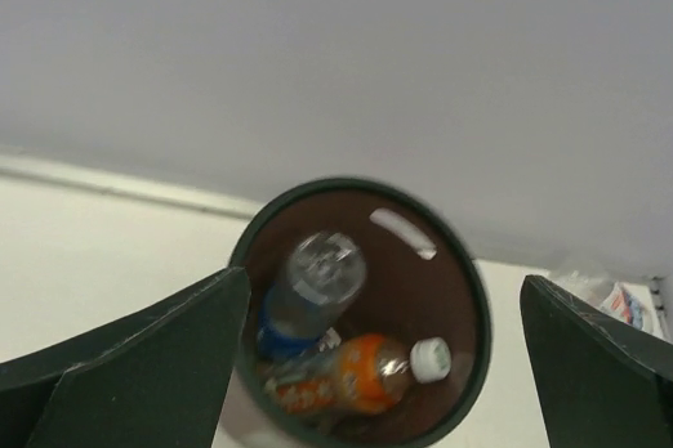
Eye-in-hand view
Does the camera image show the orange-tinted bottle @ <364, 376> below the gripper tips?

yes

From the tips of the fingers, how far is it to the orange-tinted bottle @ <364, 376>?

24.9 centimetres

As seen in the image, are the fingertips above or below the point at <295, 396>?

above

